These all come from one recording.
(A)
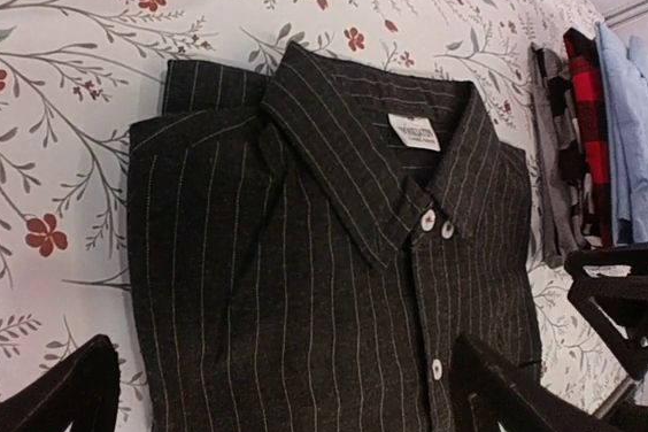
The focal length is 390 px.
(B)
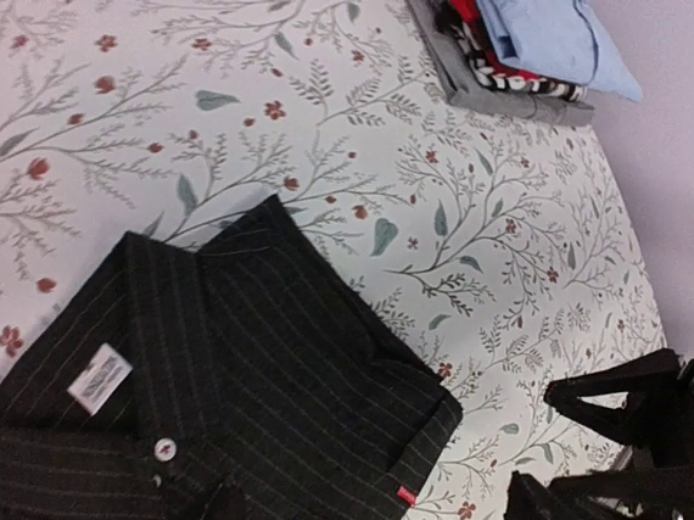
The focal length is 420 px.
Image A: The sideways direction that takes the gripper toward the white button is right.
